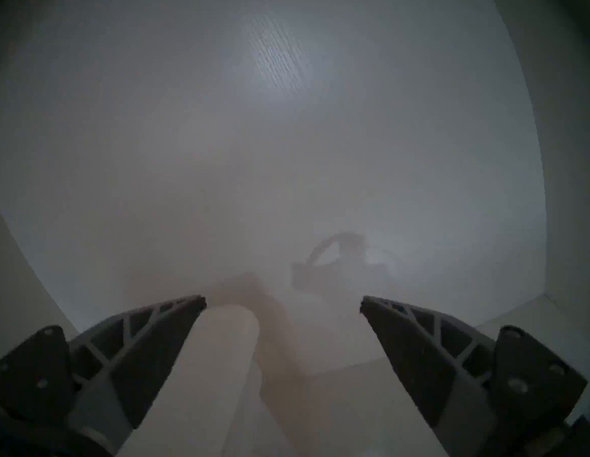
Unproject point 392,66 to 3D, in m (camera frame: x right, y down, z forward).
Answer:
(0.120, -0.197, 0.278)

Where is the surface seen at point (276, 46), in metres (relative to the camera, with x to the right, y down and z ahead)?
(-0.022, -0.220, 0.276)

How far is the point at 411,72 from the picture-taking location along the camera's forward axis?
10.98 inches

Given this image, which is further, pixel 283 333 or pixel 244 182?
pixel 283 333

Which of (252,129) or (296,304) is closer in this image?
(252,129)

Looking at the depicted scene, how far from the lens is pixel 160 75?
0.291m

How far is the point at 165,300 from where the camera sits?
0.425 m

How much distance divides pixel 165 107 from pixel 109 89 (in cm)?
9.6

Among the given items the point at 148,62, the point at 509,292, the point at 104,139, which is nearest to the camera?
the point at 148,62

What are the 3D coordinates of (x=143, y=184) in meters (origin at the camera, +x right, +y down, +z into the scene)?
(-0.227, -0.067, 0.347)

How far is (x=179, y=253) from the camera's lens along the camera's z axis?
1.270ft

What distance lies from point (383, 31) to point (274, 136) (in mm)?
185

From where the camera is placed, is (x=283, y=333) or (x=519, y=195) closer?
(x=519, y=195)

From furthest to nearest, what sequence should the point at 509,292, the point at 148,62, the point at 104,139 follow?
the point at 509,292 > the point at 104,139 > the point at 148,62

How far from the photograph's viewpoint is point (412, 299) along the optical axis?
0.396 metres

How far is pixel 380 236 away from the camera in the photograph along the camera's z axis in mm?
359

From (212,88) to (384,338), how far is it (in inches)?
13.06

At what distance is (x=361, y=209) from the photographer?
0.346 metres

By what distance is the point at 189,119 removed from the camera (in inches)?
12.25

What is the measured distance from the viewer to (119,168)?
339mm

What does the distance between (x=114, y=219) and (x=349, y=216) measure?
0.375 meters

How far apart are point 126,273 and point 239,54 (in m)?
0.399

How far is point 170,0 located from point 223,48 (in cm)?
10.4
